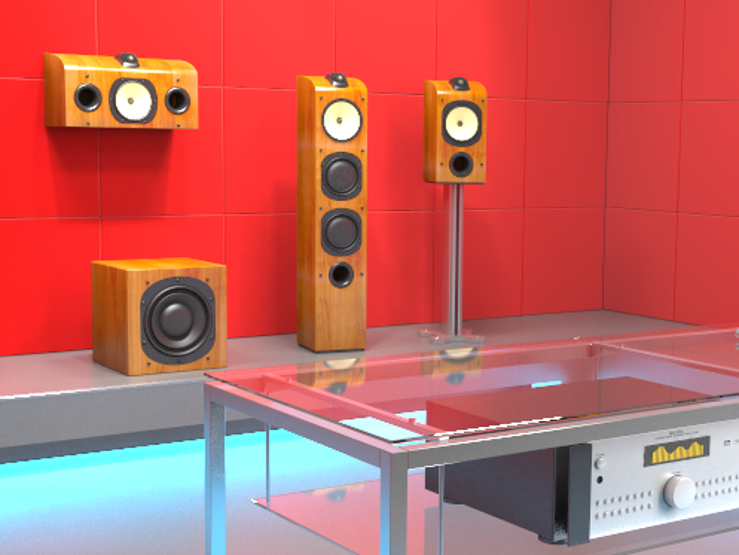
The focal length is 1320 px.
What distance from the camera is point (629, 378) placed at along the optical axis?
203cm

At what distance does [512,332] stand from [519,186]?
81 cm

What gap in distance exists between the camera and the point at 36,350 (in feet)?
16.3

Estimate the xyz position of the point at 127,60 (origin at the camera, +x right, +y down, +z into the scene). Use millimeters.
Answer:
(-860, -775, 4828)

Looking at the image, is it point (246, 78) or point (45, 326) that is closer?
point (45, 326)

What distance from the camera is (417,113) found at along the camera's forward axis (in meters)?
5.73

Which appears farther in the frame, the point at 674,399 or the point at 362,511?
the point at 362,511

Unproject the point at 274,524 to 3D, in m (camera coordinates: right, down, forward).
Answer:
(-0.26, 0.68, 3.65)

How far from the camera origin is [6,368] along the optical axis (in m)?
4.67

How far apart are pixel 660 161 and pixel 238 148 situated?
6.47ft

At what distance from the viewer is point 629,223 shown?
6.19m

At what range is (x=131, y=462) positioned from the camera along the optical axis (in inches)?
172

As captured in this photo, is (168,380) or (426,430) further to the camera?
(168,380)

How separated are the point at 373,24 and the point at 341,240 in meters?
1.11

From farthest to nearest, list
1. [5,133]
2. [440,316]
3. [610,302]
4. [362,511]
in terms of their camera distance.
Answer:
[610,302] → [440,316] → [5,133] → [362,511]

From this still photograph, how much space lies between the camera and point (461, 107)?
5.19 m

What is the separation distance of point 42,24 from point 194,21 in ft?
1.91

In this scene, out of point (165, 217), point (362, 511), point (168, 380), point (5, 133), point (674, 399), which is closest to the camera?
point (674, 399)

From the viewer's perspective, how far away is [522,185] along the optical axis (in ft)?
19.9

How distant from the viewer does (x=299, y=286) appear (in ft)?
16.9

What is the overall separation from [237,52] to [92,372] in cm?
145

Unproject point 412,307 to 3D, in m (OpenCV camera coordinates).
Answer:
(0.19, 0.13, 5.81)

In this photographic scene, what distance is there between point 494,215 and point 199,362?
1.87 meters
